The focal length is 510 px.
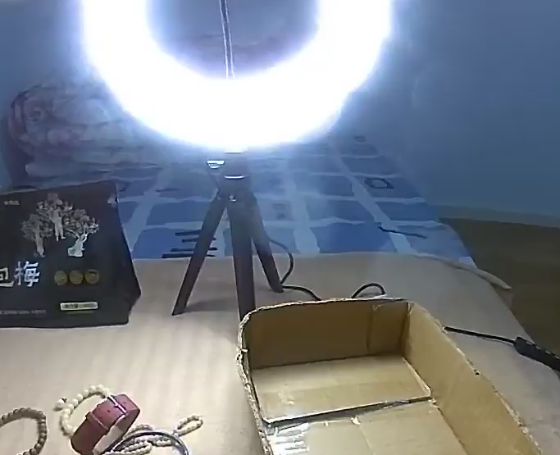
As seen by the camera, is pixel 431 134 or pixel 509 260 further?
pixel 431 134

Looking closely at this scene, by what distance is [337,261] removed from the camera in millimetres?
694

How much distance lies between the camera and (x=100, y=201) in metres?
0.521

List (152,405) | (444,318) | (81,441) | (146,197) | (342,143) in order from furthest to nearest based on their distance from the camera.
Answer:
(342,143), (146,197), (444,318), (152,405), (81,441)

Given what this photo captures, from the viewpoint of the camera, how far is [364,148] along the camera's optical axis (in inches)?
57.92

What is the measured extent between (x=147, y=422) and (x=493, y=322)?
40.9 cm

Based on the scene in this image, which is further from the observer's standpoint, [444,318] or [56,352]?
[444,318]

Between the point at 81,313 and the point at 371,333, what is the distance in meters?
0.320

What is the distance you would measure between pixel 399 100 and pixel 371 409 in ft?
4.939

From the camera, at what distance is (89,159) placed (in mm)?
1212

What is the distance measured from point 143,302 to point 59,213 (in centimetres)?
15.1

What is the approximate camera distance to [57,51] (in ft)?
4.876

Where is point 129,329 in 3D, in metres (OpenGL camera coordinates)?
(-0.167, -0.108, -0.533)

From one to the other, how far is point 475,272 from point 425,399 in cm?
32.5

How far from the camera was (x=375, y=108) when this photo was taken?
1741 mm

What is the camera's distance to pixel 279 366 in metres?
0.460

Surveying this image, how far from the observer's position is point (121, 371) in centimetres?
46.1

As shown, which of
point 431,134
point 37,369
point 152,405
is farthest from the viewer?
point 431,134

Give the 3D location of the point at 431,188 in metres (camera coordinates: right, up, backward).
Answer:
(0.564, 0.166, -1.848)

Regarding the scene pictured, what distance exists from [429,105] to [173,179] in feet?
3.393

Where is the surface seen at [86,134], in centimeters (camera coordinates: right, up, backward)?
(-47.4, 25.2, -119.0)

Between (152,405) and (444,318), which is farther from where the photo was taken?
(444,318)

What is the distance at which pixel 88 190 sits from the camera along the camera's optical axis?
515 mm
